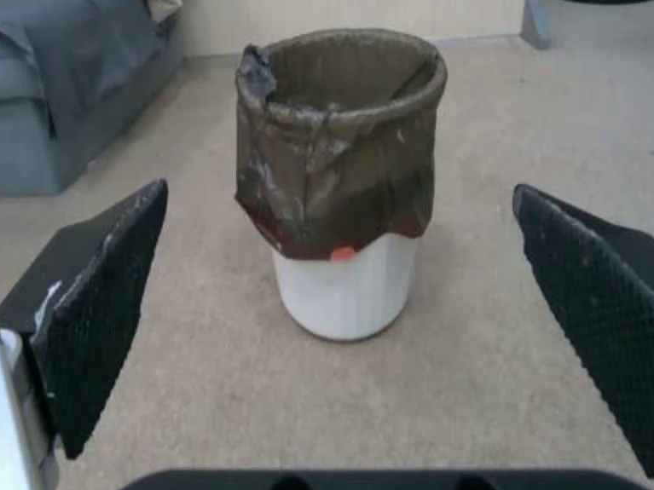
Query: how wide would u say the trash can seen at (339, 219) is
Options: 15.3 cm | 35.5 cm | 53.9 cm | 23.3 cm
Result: 23.3 cm
